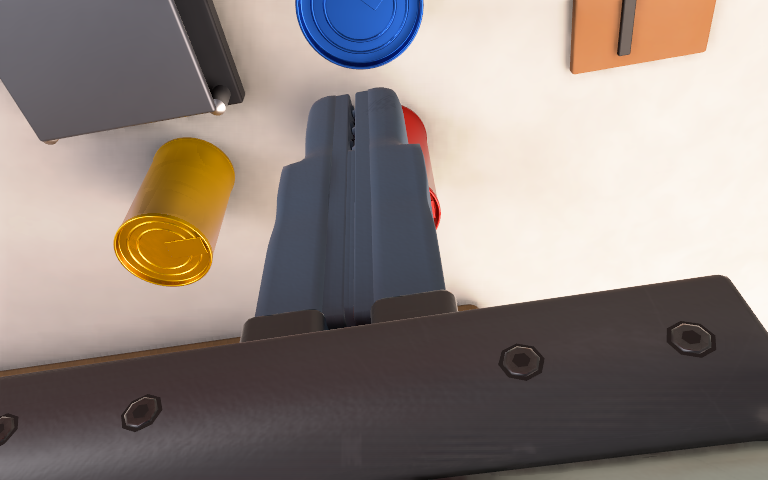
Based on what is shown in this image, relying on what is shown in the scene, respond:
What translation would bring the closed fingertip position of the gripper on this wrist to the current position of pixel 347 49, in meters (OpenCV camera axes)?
(-0.013, -0.070, 0.140)

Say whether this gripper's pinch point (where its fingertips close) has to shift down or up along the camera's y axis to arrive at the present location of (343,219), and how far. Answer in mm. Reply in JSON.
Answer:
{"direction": "down", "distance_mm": 23}

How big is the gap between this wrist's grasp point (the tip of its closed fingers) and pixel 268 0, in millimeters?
254

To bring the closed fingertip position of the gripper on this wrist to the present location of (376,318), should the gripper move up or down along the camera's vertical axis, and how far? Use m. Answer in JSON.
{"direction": "down", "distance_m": 0.038}

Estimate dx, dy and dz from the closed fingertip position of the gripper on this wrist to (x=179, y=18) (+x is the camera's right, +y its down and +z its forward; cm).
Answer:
(-11.1, -10.0, 17.5)

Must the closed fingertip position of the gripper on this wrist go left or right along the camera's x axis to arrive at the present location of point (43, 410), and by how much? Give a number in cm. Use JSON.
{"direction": "left", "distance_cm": 3.5}

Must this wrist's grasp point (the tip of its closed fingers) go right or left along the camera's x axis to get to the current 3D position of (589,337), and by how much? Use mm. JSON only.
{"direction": "right", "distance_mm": 28}

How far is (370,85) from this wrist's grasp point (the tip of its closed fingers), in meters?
0.263

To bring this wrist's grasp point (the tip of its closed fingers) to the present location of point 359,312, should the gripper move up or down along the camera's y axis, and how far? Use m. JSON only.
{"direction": "down", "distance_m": 0.037}

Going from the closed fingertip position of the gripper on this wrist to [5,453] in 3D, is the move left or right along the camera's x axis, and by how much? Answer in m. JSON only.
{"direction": "left", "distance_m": 0.037}

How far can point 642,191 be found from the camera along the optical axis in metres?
0.471

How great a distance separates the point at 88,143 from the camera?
0.423m

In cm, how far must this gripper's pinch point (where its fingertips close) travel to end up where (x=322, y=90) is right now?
26.6

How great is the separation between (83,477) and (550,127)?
16.33 inches

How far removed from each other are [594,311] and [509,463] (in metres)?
0.021

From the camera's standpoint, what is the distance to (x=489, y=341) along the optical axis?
2.54 inches

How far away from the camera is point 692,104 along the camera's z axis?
16.56 inches

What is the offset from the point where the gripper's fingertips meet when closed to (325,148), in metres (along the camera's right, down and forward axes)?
(-0.007, 0.007, -0.029)

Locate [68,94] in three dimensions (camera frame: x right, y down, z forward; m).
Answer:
(-0.194, -0.090, 0.352)
